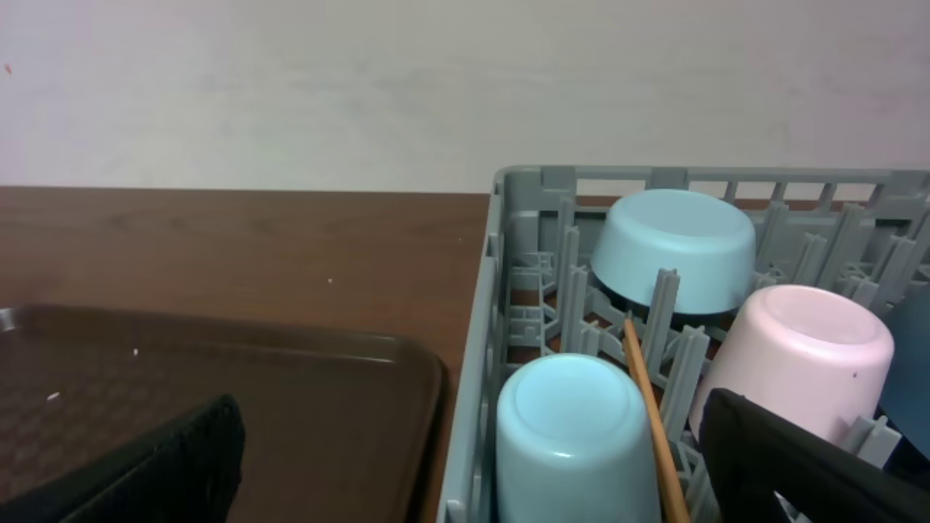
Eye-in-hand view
### Determine whether the chopstick seen at 670,487 is within 10 inches of the end-effector fingertips. (yes/no)
Yes

### how far left right up down to get on the light-blue cup seen at 576,459
Report lengths in inches. A rough figure will do. Write numbers in words.
Two inches to the right and two inches down

### What is the forward (approach-axis) distance from the jaw tips to the dark brown serving tray seen at 108,371 (inches)? A rough figure will do. Write numbers in words.
Eight inches

### Which way is the dark brown serving tray seen at 108,371 from the fingertips, left or right, and how far (inches)? A rough figure will do. Write numbers in words.
Ten inches to the left

### What depth would a depth sensor at the camera report for the light-blue cup seen at 576,459 (inches)? A rough figure will do. Write numbers in words.
Six inches

